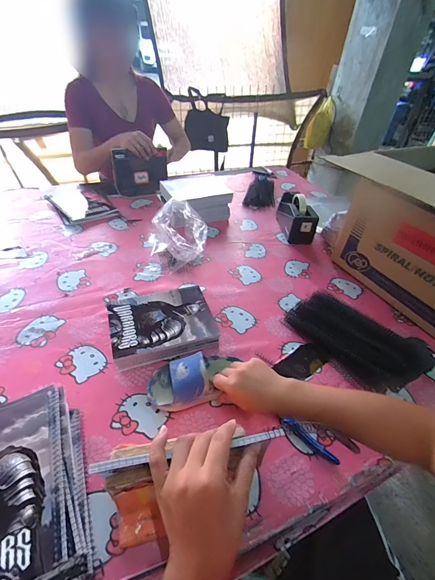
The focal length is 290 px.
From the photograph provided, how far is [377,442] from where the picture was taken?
35.8cm

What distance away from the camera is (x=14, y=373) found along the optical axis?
0.51 metres

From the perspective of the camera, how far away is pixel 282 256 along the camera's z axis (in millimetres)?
861

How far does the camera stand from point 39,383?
49.8 centimetres

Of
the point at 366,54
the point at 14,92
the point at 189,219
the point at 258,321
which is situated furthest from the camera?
the point at 366,54

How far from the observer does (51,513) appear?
1.031 feet

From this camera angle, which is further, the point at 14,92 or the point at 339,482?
the point at 14,92

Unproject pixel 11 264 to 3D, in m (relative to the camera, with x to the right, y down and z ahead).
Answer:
(-0.528, -0.065, 0.738)

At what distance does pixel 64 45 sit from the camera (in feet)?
4.35

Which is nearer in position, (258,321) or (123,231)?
(258,321)

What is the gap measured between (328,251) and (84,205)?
0.82 meters

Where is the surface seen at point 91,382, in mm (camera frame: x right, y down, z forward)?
(-223, 163, 508)

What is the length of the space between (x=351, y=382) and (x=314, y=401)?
18.1cm

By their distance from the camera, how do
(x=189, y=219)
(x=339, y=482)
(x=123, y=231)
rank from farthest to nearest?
(x=123, y=231) → (x=189, y=219) → (x=339, y=482)

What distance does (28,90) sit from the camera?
1.38m

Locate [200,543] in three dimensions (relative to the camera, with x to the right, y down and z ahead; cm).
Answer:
(-1.4, 20.4, 23.2)

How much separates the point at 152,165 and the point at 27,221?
480 millimetres

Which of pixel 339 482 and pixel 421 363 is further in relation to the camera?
pixel 421 363

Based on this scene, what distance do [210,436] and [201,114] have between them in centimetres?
182.8

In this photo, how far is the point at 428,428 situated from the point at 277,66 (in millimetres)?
2254

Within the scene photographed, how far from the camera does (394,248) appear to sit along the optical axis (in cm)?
66.4

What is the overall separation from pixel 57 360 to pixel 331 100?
7.937 ft

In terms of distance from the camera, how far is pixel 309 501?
0.39 m
